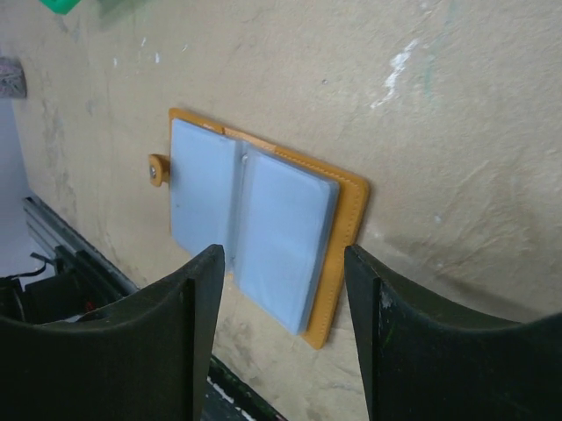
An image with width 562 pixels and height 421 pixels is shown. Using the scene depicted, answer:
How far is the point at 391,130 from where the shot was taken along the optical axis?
14.4 cm

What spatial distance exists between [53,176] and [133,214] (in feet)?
0.854

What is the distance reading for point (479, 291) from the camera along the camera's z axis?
0.441 ft

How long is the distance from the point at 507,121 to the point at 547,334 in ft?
0.330

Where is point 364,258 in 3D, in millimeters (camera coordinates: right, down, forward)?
(28, 15, 124)

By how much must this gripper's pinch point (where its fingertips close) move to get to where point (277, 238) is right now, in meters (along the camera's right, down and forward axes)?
(-0.004, -0.003, 0.040)

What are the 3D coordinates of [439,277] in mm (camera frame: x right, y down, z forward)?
(64, 26, 144)

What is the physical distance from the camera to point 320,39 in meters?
0.157

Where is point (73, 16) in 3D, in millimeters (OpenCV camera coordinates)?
(-207, -193, 330)

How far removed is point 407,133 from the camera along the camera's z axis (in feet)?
0.458

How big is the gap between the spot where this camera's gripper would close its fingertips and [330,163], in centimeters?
5.0

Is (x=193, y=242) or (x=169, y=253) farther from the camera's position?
(x=169, y=253)

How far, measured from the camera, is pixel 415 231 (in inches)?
5.78

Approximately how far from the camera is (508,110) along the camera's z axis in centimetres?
11.5

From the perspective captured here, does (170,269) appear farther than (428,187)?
Yes

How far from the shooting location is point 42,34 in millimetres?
398

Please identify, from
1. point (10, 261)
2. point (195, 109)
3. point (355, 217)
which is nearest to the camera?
point (355, 217)

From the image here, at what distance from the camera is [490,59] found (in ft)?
0.378

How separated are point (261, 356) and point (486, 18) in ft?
0.752

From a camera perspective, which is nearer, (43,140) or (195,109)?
(195,109)

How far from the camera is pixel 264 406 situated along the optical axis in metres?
0.260

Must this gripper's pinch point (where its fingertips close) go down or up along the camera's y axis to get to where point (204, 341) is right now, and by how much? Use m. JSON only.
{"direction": "down", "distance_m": 0.025}

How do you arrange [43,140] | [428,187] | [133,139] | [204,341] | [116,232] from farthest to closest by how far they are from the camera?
[43,140], [116,232], [133,139], [428,187], [204,341]

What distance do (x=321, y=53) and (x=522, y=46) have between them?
0.262 ft

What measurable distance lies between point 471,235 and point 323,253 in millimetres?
69

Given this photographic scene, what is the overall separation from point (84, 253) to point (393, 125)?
0.475 metres

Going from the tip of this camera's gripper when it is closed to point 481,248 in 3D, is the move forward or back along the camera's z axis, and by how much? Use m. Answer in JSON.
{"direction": "back", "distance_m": 0.019}
